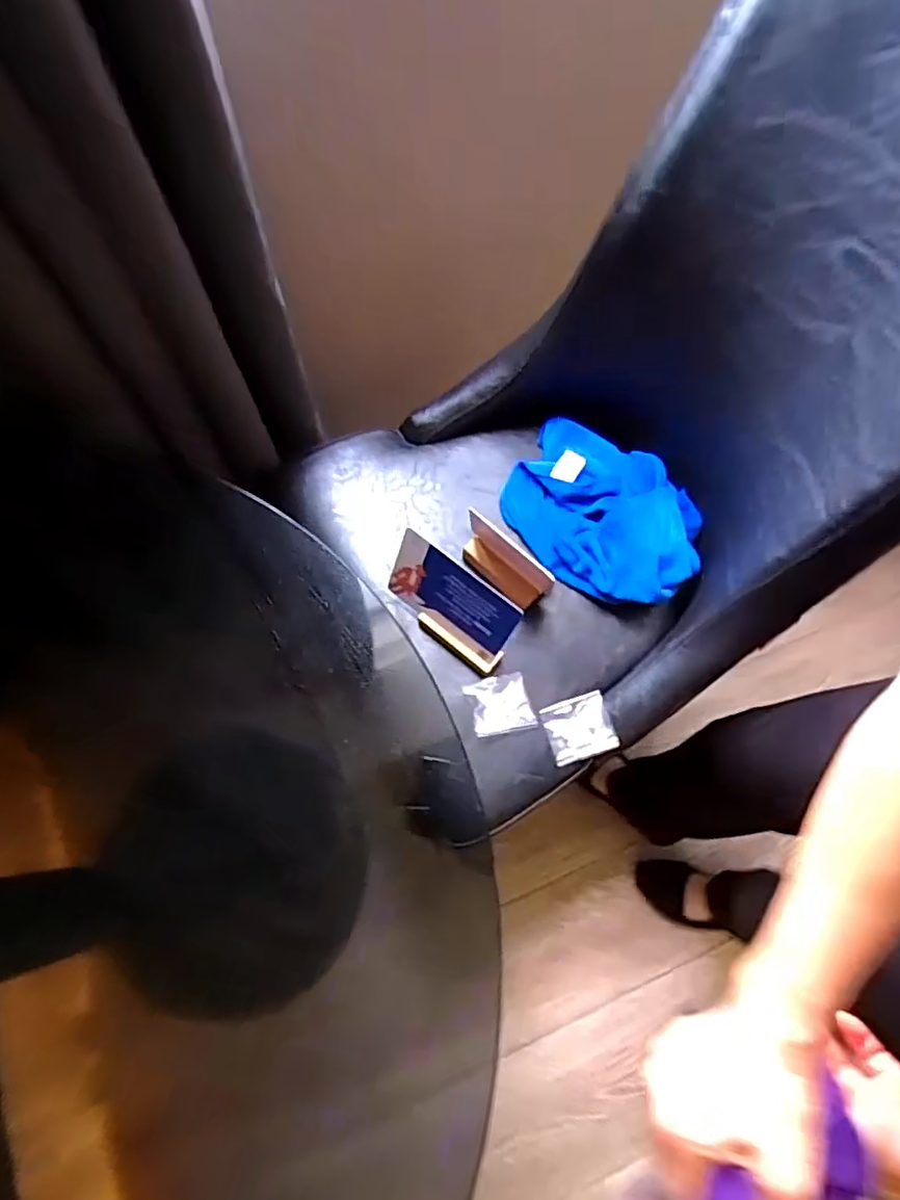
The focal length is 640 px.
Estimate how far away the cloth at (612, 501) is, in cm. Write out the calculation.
Endpoints: (512, 469), (698, 572)
Real size ≈ 25.4 cm
Size in pixels = √((698 − 512)² + (572 − 469)²) = 213 px
Depth = focal length × real size / size in pixels = 640 × 25.4 / 213 = 76.3 cm
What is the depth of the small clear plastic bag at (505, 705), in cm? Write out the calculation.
Endpoints: (473, 729), (533, 711)
Real size ≈ 6.9 cm
Size in pixels = √((533 − 473)² + (729 − 711)²) = 63 px
Depth = focal length × real size / size in pixels = 640 × 6.9 / 63 = 70.1 cm
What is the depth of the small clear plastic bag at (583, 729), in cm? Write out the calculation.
Endpoints: (548, 740), (609, 718)
Real size ≈ 7.3 cm
Size in pixels = √((609 − 548)² + (740 − 718)²) = 65 px
Depth = focal length × real size / size in pixels = 640 × 7.3 / 65 = 71.9 cm
